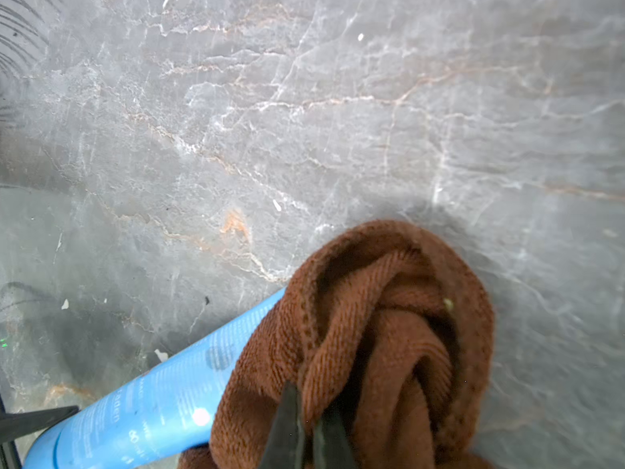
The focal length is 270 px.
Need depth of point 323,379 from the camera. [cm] 7.1 cm
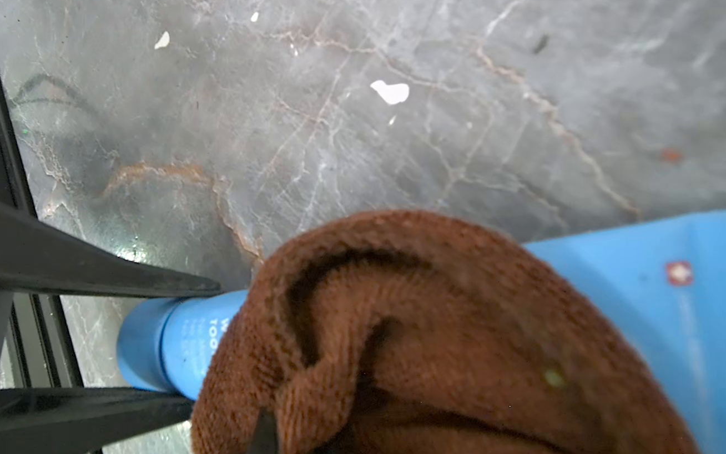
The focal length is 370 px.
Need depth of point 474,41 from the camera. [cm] 10.2 cm
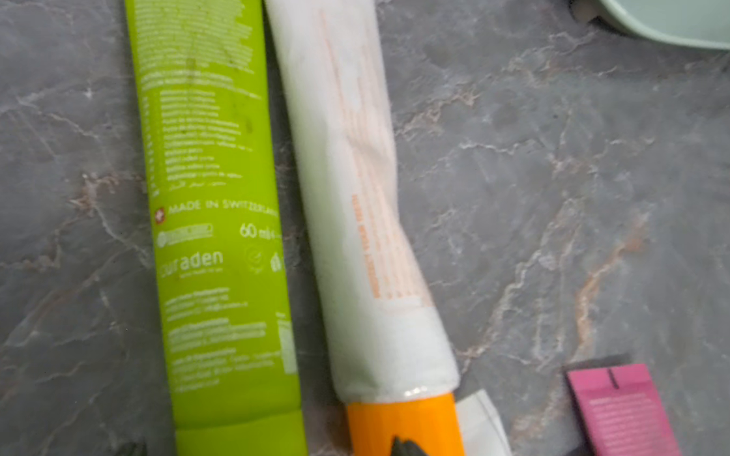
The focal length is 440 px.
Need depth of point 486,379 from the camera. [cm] 16.8 cm
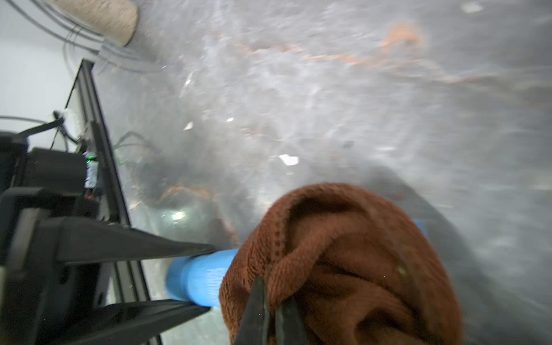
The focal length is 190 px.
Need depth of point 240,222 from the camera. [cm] 14.0 cm
